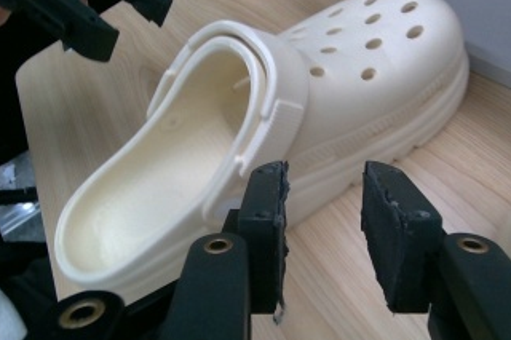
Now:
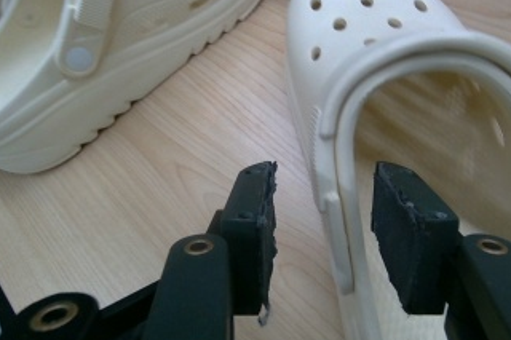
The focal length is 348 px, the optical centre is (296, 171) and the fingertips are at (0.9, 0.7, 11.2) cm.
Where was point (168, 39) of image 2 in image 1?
[334, 171]
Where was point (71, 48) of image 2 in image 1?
[224, 200]
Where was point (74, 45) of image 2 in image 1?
[228, 197]
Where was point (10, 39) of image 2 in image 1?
[147, 147]
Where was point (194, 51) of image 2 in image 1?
[353, 182]
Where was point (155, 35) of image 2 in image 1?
[319, 171]
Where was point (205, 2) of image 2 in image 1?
[385, 131]
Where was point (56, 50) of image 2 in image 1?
[207, 202]
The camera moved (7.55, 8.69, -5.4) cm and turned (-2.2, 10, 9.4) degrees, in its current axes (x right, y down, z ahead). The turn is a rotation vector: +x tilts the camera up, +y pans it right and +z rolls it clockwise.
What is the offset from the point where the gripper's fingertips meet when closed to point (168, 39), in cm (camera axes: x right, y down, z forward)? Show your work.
In image 1: (334, 171)
Lens distortion: small
Without the rotation = (334, 171) rotated by (2.2, -10, -9.4) degrees = (272, 156)
Parallax in y = 156 - 39 = 117 px
Pixels from centre = 156 - 171 = -15 px
Depth = (focal length · move down - pixels from centre · move ahead) / parallax = (348 · 8.69 - (-15) · (-5.4)) / 117 = (3024.12 - 81) / 117 = 2943.12 / 117 = 25.2 cm
Right of the camera ≈ -9.3 cm
Down from the camera ≈ -9.7 cm
From the fingertips = (right, down, depth) - fingertips = (-9.3, -9.7, 25.2) - (0.9, 0.7, 11.2) = (-10.2, -10.4, 14.0) cm
Between the fingers? no
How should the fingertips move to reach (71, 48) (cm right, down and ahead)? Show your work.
In image 1: (224, 200)
Lens distortion: small
Without the rotation = (224, 200) rotated by (2.2, -10, -9.4) degrees = (163, 205)
Parallax in y = 205 - 48 = 157 px
Pixels from centre = 205 - 171 = 34 px
Depth = (focal length · move down - pixels from centre · move ahead) / parallax = (348 · 8.69 - 34 · (-5.4)) / 157 = (3024.12 - (-183.6)) / 157 = 3207.72 / 157 = 20.4 cm
Right of the camera = (x - centre x) · depth / focal length = (71 - 296) · 20.4 / 348 = -13.2 cm
Down from the camera = (y - centre y) · depth / focal length = (48 - 171) · 20.4 / 348 = -7.2 cm
From the fingertips = (right, down, depth) - fingertips = (-13.2, -7.2, 20.4) - (0.9, 0.7, 11.2) = (-14.1, -7.9, 9.2) cm
Between the fingers? no
